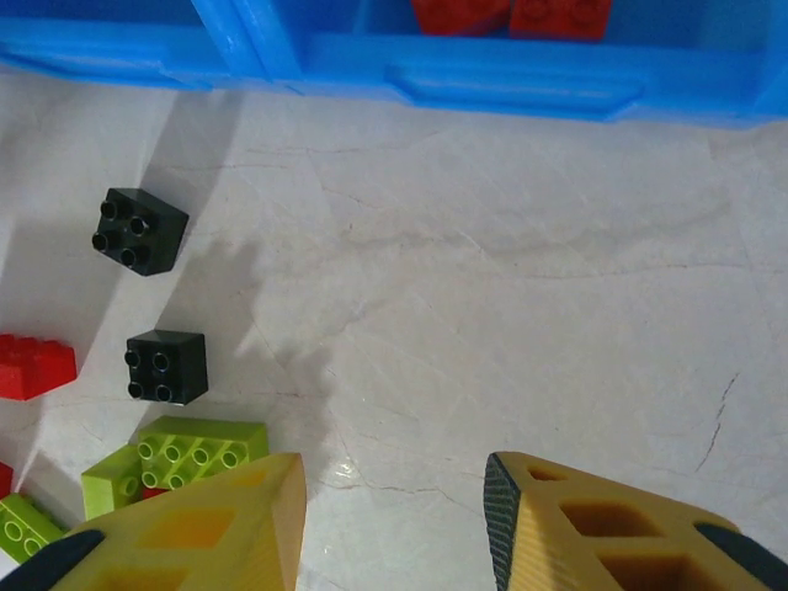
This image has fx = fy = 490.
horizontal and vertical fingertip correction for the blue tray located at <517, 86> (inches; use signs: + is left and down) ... -1.5, -2.6
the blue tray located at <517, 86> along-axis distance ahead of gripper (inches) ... 3.6
